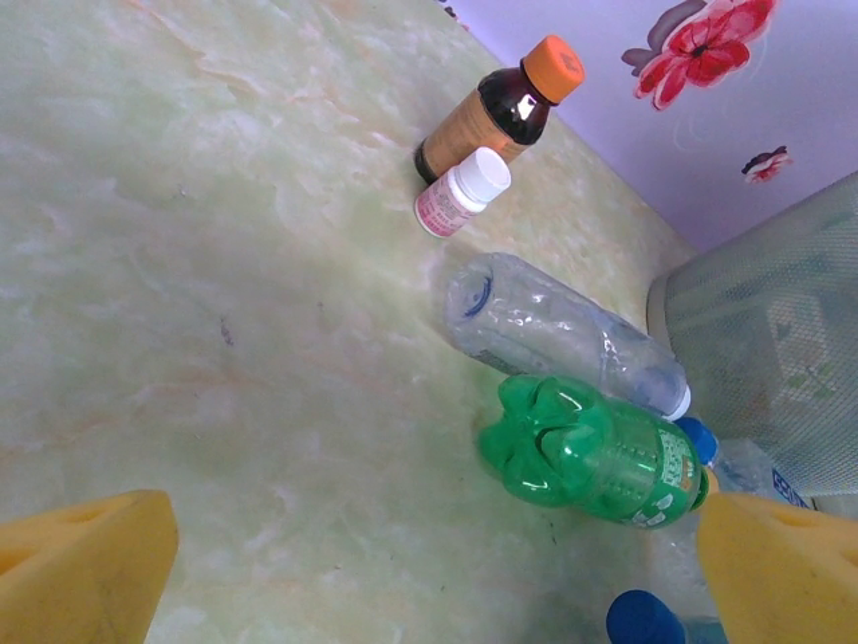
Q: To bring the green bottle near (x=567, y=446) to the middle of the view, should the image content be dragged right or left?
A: left
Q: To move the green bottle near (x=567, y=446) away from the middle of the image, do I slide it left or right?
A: right
